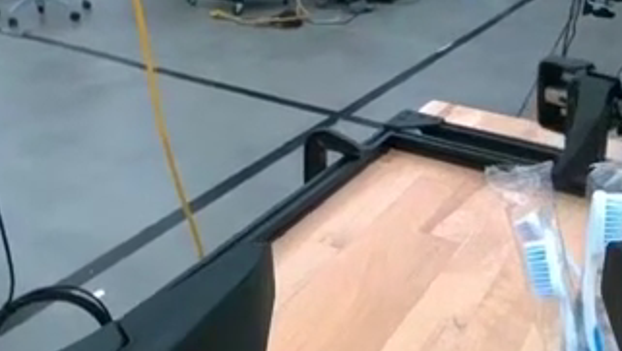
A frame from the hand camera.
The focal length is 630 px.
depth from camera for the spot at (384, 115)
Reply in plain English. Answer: Seen from the camera, the spot at (384, 115) lies at a depth of 294 cm.
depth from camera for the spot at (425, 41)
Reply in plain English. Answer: Seen from the camera, the spot at (425, 41) lies at a depth of 394 cm.
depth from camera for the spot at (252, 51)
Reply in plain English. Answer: Seen from the camera, the spot at (252, 51) lies at a depth of 385 cm.
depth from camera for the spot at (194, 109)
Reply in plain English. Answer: Seen from the camera, the spot at (194, 109) lies at a depth of 308 cm.
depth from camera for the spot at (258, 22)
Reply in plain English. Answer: Seen from the camera, the spot at (258, 22) lies at a depth of 436 cm.
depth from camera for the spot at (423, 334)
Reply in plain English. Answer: Seen from the camera, the spot at (423, 334) lies at a depth of 49 cm.
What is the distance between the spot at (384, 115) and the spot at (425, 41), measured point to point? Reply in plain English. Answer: In the real scene, the spot at (384, 115) and the spot at (425, 41) are separated by 121 cm, point to point.
